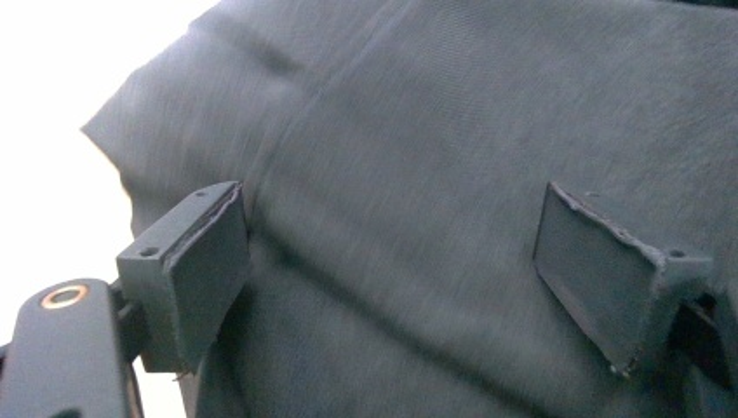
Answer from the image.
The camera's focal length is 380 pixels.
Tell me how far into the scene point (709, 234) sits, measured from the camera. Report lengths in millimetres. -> It's 103 mm away.
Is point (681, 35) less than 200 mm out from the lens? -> yes
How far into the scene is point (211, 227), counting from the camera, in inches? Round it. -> It's 3 in away.
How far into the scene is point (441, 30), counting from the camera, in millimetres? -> Its depth is about 155 mm.
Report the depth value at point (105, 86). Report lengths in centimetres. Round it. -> The depth is 20 cm.
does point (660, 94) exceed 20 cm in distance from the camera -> no
